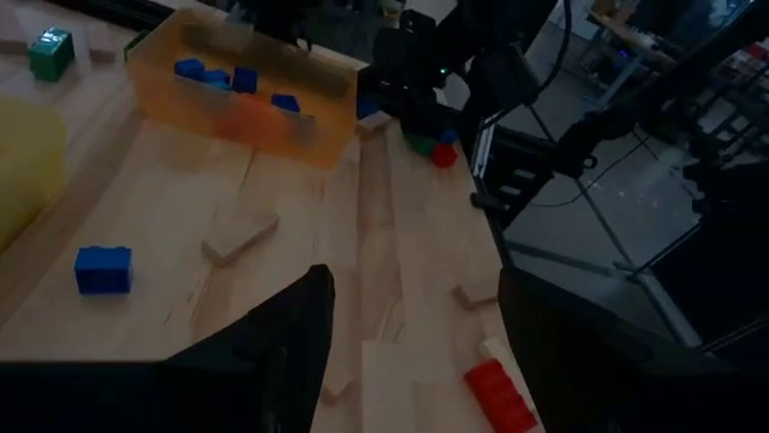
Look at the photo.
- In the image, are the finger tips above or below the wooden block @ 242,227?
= below
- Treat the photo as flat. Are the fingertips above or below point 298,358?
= above
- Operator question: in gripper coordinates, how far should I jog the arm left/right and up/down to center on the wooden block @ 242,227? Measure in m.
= left 0.150 and down 0.079
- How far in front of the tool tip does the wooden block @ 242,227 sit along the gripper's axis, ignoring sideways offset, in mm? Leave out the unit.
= 250
